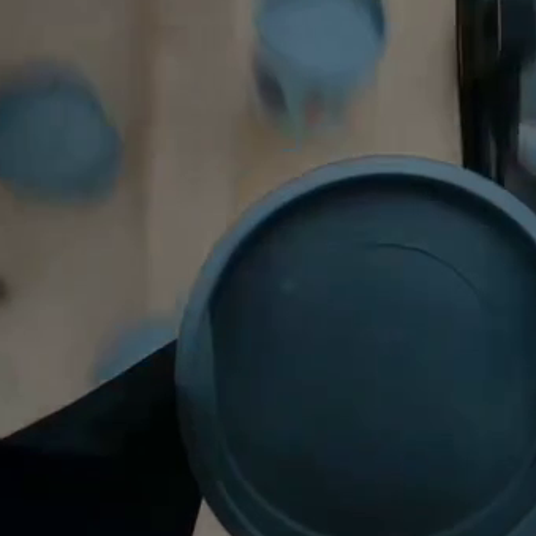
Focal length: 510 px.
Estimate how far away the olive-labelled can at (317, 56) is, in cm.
25.3
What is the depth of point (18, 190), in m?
0.283
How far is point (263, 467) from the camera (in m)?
0.088
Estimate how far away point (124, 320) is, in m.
0.287
